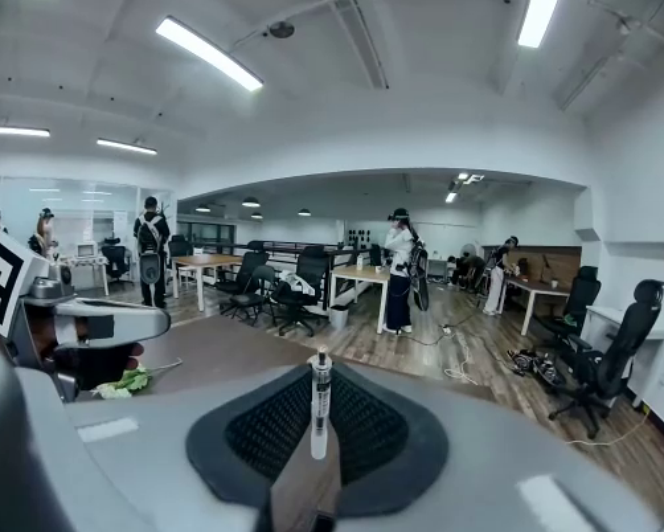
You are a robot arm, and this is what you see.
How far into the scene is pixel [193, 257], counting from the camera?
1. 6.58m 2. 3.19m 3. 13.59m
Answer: 2
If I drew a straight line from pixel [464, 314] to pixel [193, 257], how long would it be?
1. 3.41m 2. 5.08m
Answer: 2
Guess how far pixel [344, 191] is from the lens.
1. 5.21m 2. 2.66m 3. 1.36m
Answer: 1
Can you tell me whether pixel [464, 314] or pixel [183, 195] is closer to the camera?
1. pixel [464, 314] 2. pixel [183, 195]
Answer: 1
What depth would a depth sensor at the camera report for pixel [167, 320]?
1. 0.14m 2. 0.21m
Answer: 1
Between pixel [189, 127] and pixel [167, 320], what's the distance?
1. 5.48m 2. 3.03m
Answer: 1
